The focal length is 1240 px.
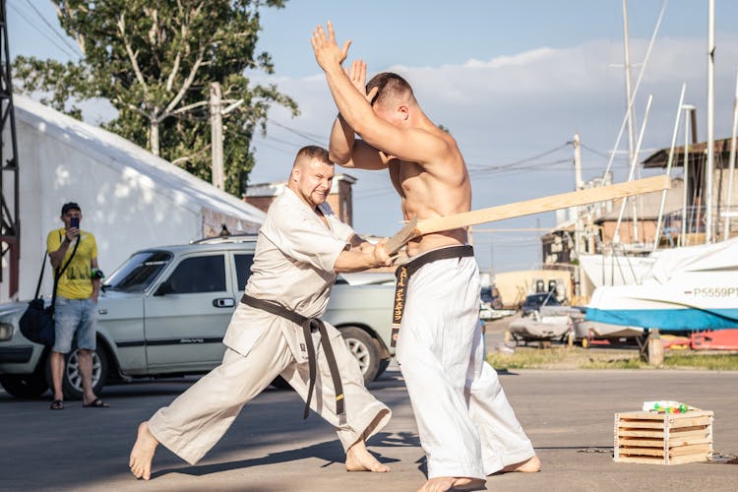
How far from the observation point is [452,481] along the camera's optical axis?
5.82m

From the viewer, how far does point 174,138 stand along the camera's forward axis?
50750mm

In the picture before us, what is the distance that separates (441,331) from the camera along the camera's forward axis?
6059 millimetres

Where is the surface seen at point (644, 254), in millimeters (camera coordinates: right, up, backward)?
(8942, -272, -40312)

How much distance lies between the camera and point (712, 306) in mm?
21469

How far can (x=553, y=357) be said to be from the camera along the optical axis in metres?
23.2

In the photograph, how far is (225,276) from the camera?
14547 mm

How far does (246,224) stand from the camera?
2956cm

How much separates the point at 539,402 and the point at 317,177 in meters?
6.16

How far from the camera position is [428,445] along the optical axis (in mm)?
5871

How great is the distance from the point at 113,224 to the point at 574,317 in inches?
432

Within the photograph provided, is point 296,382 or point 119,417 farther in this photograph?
point 119,417

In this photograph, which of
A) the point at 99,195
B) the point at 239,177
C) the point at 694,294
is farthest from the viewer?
the point at 239,177

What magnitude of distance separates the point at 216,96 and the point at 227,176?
48.5ft

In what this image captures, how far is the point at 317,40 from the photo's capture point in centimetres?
603

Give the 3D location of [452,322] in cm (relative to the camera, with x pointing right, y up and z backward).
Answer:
(41, -38, -611)

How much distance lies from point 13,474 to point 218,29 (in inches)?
1683

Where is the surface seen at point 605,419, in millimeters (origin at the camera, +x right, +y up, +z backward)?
(1959, -1438, -10266)

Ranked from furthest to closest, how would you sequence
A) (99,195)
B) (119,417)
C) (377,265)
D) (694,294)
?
(99,195) → (694,294) → (119,417) → (377,265)

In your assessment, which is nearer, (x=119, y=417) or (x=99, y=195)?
(x=119, y=417)

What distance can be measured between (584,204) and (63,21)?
151 feet

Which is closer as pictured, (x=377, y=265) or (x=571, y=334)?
(x=377, y=265)

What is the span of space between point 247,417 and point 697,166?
133ft
